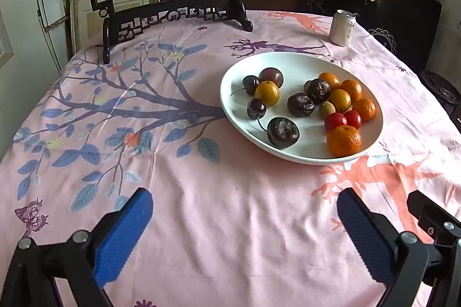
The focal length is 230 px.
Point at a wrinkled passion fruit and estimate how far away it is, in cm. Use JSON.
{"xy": [282, 130], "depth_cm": 28.0}
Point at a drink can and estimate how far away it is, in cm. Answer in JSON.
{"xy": [344, 21], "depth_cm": 50.9}
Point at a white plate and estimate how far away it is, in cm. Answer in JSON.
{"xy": [298, 68], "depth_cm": 41.6}
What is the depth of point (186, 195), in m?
0.241
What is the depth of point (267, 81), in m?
0.333
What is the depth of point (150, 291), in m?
0.160
